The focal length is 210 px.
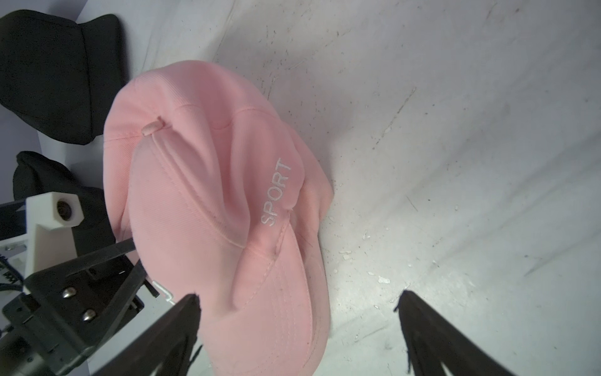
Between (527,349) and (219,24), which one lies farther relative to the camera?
(219,24)

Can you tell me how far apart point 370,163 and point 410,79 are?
7.1 centimetres

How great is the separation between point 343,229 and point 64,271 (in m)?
0.230

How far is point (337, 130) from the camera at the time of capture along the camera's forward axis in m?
0.201

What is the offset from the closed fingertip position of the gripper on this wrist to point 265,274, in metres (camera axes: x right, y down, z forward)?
(-0.021, 0.004, 0.043)

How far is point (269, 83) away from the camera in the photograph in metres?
0.232

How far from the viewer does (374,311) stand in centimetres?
19.5

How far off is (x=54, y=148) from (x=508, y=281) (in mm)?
822

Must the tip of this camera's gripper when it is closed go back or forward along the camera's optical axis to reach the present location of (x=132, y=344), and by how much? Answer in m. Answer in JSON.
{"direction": "back", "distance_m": 0.028}

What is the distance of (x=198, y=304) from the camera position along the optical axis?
9.7 cm

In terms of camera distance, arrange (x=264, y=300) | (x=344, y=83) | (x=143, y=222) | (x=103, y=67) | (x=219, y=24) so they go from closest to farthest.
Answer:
(x=143, y=222) < (x=264, y=300) < (x=344, y=83) < (x=219, y=24) < (x=103, y=67)

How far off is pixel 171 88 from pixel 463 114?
204mm

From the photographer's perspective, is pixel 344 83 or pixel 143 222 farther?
pixel 344 83

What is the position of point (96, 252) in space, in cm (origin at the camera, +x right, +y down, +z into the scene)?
(-16.6, 5.3, 17.5)

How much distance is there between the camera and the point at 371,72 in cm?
18.6

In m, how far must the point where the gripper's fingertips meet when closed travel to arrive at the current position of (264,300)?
0.057

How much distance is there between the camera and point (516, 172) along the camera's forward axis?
14.8 centimetres

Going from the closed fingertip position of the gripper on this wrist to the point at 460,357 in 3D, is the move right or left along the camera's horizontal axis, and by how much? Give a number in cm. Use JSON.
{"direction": "right", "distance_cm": 4.7}

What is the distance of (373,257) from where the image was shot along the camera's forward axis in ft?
0.632

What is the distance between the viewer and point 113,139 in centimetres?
16.2

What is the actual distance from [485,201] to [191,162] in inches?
7.96

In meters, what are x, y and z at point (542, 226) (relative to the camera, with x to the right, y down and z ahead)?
(0.168, 0.027, 0.143)

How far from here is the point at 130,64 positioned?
346 millimetres

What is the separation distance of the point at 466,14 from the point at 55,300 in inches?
14.27

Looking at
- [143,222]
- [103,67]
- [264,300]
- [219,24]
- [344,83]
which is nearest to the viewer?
[143,222]

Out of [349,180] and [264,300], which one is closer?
[264,300]

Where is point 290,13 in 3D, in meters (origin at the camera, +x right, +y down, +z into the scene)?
(-0.006, -0.164, 0.216)
